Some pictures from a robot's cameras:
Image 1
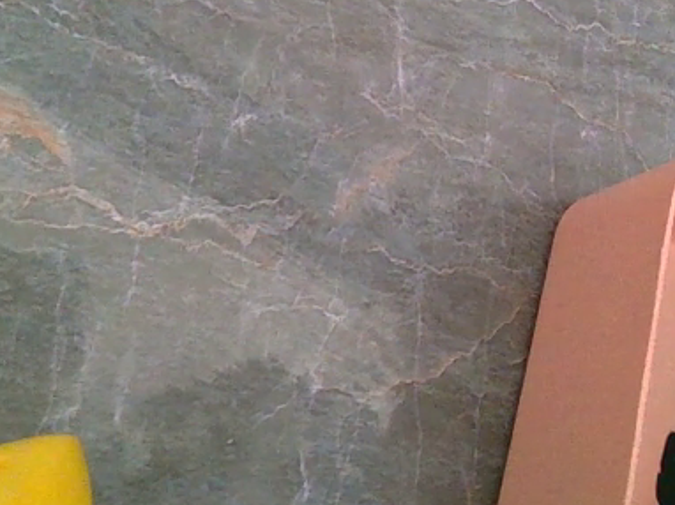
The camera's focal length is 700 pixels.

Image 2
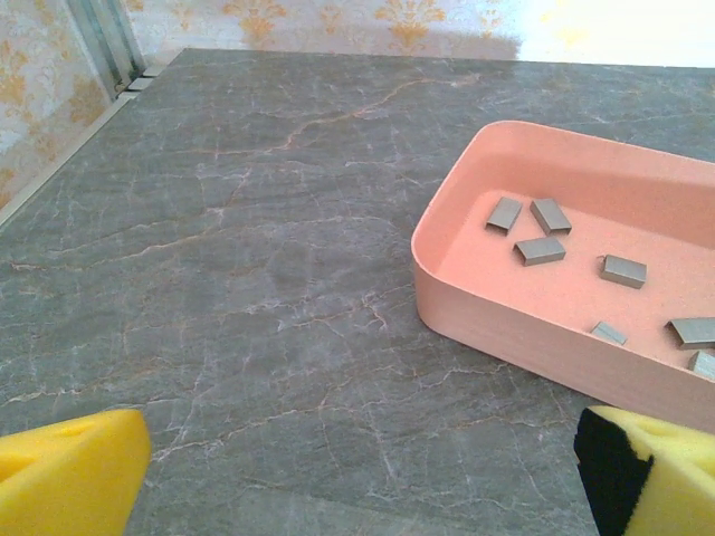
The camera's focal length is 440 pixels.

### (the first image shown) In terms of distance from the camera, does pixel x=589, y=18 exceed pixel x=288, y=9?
Yep

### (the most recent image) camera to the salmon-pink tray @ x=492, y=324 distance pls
Approx. 17.1 centimetres

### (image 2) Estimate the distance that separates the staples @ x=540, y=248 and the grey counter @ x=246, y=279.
Approx. 15.3 centimetres

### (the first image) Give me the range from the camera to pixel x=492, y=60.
Approx. 18.1 centimetres

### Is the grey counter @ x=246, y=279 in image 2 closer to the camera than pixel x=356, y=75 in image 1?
Nope

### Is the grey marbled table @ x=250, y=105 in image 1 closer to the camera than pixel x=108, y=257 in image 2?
Yep

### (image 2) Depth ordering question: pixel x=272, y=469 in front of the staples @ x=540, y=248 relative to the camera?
Yep

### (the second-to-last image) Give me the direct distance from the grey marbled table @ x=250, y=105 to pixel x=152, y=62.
Approx. 2.2 centimetres

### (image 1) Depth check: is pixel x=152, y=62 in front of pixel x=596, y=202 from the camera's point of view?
Yep

